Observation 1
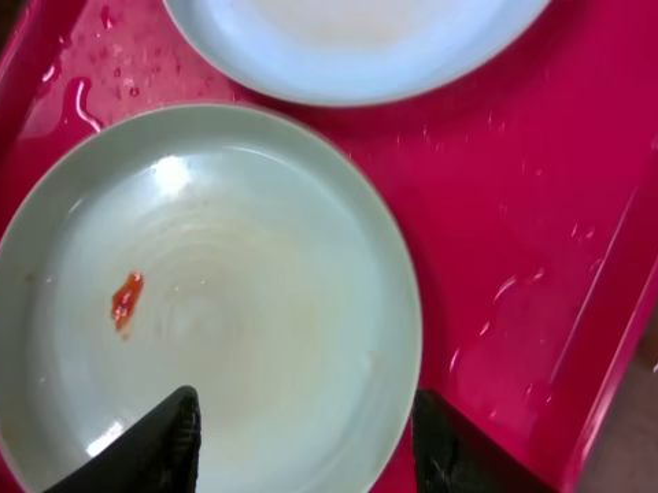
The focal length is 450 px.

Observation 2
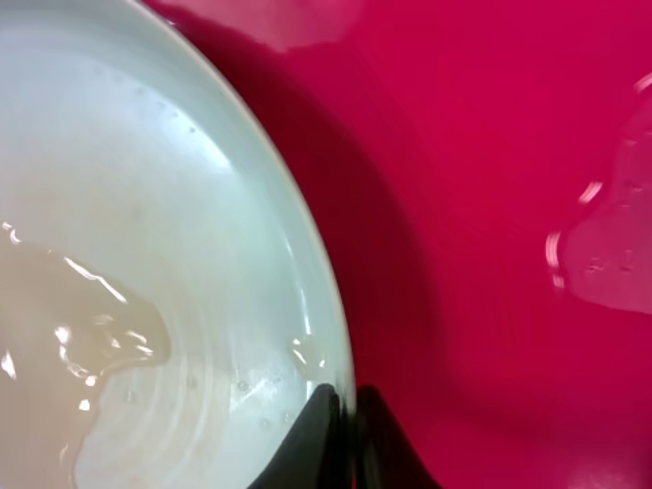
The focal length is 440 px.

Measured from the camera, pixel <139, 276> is 4.0 in away.
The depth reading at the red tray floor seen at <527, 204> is 3.7 in.
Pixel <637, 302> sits 3.6 in from the camera.
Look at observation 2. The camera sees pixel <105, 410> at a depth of 4.4 in.
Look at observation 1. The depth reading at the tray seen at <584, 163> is 7.3 in.
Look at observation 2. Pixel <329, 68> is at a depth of 3.9 in.
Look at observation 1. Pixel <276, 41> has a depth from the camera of 8.0 in.
